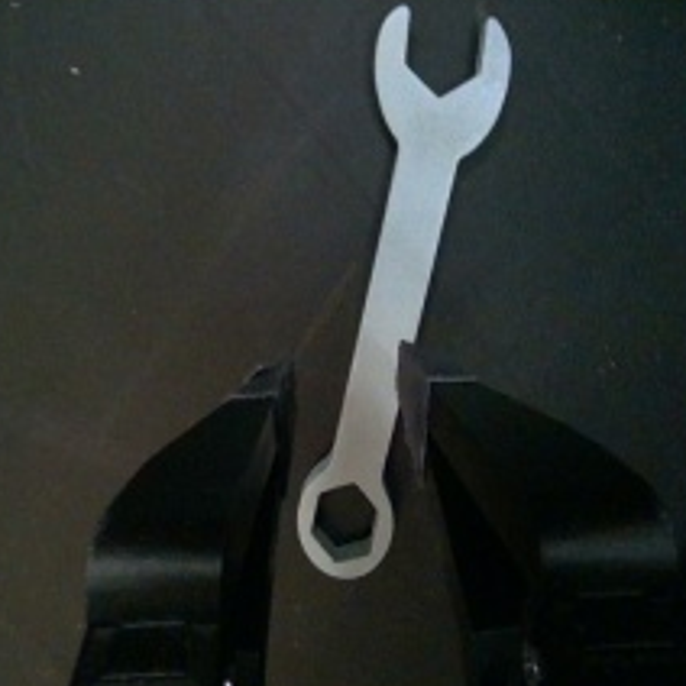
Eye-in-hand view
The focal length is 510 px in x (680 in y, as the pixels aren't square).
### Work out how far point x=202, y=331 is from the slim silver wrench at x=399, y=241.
2.4 inches.

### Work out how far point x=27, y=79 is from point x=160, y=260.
2.0 inches.

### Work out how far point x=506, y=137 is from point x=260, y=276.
3.0 inches.

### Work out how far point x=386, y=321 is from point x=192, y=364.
2.3 inches.

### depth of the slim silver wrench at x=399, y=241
5.7 inches.

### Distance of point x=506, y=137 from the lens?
5.6 inches.

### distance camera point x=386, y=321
5.8 inches.

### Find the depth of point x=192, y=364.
6.0 inches.

